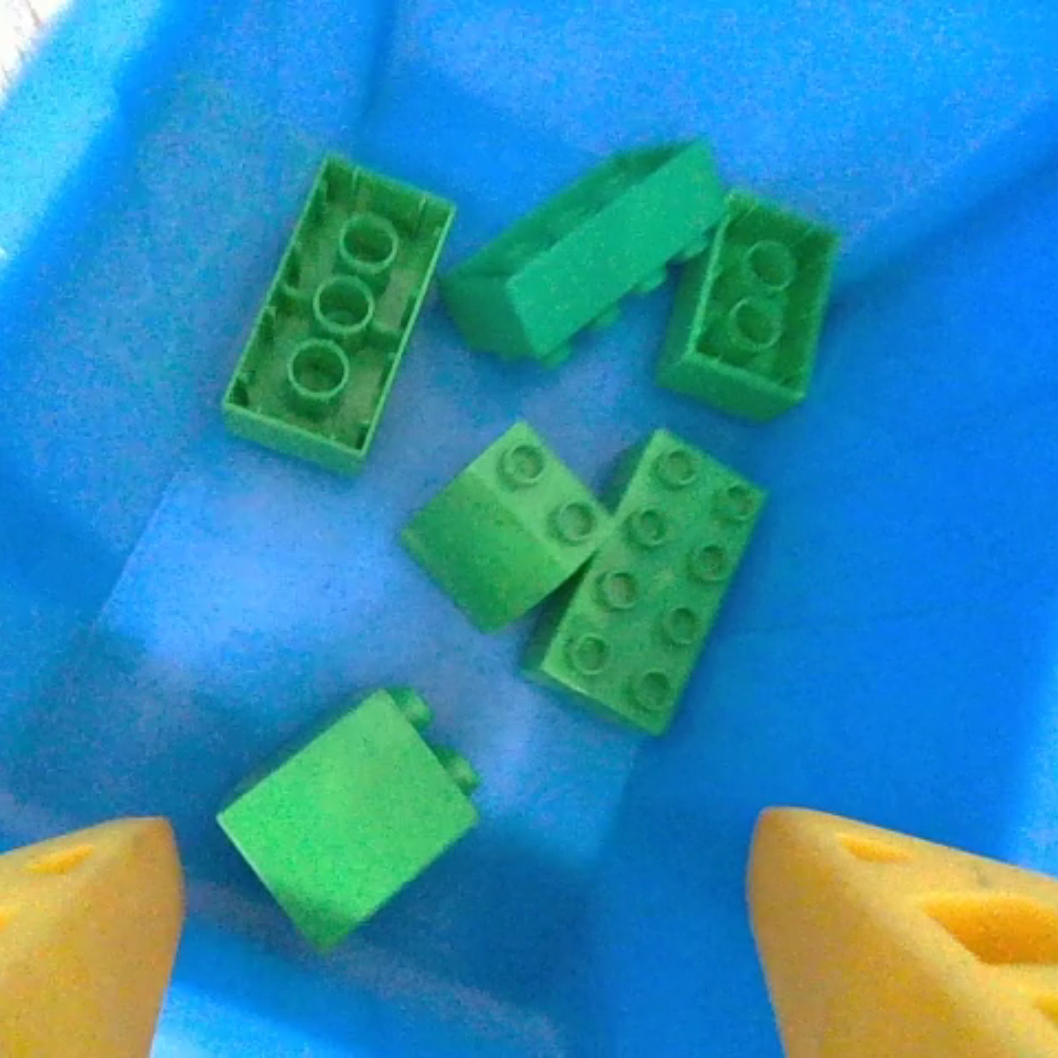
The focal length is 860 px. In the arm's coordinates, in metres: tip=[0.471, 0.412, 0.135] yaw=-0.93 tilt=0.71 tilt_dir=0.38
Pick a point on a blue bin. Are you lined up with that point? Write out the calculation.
Blue bin: at (984, 552)
Going straight down, the gripper lands at: (384, 810)
Error right in the picture ≈ 0.082 m
Error up in the picture ≈ 0.038 m
Picture right, in the arm's axes = (cos(yaw), sin(yaw)) = (cos(-0.93), sin(-0.93)) = (0.598, -0.802)
Picture up, in the arm's axes = (-sin(yaw), cos(yaw)) = (0.802, 0.598)
Move = error right × picture right + error up × picture up = 0.082 × (0.598, -0.802) + 0.038 × (0.802, 0.598) = (0.080, -0.043) m
Target = tip + move = (0.471, 0.412) + (0.080, -0.043) = (0.551, 0.369) m
Length of the move = √(0.080² + (-0.043)²) = 0.091 m
Lined up (within 0.02 m)? 0.091 ≥ 0.02, so no
